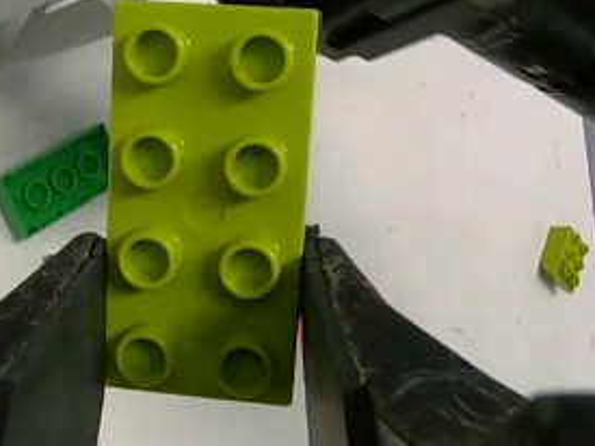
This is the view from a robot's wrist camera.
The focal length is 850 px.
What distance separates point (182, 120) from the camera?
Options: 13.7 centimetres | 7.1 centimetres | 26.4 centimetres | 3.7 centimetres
13.7 centimetres

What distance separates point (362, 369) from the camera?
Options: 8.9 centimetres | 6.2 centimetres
8.9 centimetres

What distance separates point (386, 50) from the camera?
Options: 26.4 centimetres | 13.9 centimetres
26.4 centimetres

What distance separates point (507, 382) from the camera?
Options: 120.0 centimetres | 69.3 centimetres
69.3 centimetres

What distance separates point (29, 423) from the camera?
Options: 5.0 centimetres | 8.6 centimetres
8.6 centimetres

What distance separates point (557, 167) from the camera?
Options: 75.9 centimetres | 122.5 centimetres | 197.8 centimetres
75.9 centimetres

